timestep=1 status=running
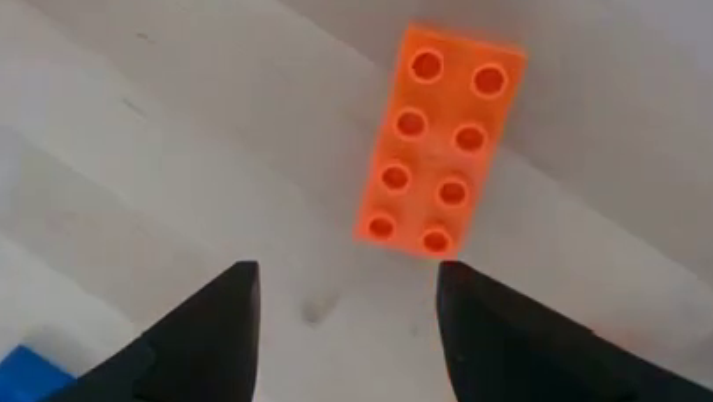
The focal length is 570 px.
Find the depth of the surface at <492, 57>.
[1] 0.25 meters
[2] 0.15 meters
2

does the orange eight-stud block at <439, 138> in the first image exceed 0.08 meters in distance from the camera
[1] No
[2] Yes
2

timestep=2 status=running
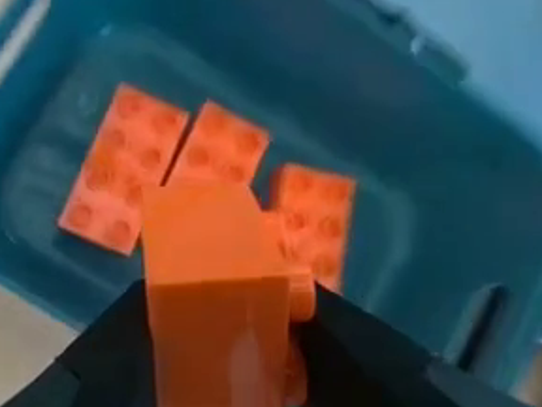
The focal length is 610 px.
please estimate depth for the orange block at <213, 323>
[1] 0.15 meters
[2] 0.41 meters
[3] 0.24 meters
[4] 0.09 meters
4

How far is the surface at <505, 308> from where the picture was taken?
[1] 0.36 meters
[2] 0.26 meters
2

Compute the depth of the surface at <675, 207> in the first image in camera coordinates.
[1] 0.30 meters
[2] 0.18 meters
2

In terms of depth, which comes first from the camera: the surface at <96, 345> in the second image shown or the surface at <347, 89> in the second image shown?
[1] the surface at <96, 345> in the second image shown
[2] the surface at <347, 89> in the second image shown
1

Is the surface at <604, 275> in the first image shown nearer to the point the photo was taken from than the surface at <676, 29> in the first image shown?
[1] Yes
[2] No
2

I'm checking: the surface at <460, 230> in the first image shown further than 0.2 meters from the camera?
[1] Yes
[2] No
2

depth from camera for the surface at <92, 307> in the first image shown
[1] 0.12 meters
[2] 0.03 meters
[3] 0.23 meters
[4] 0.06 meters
3

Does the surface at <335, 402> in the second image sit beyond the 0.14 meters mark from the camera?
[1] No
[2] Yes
1

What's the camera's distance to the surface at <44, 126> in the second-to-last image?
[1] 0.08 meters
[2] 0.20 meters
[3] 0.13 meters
2

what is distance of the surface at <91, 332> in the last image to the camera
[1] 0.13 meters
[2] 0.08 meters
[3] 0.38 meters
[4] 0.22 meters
2

